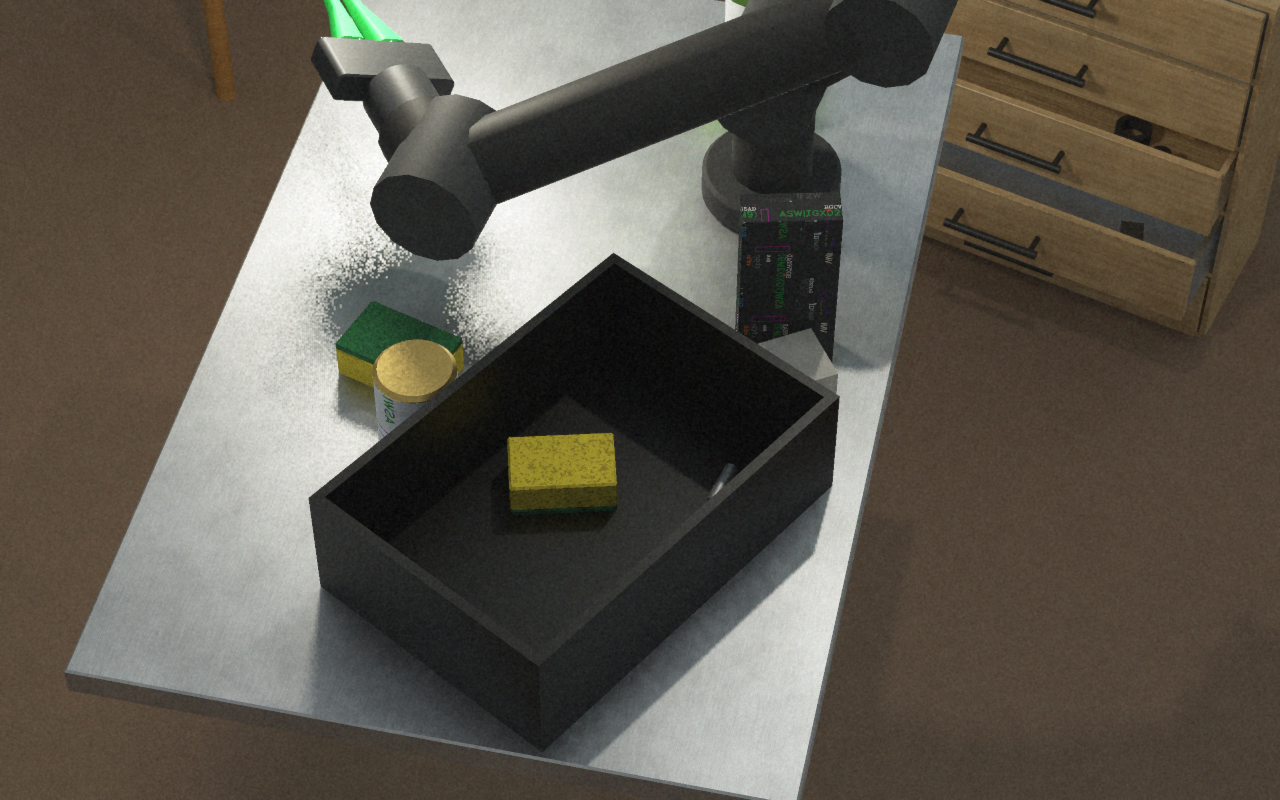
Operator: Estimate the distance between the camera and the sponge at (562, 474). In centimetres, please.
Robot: roughly 246 centimeters
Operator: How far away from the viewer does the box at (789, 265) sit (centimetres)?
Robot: roughly 249 centimeters
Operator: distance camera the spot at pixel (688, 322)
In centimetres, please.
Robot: roughly 249 centimeters
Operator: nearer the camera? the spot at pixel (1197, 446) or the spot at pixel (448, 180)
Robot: the spot at pixel (448, 180)
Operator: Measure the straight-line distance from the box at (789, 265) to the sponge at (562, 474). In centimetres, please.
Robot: roughly 27 centimeters
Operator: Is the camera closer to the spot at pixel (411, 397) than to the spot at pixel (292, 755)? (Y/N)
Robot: Y
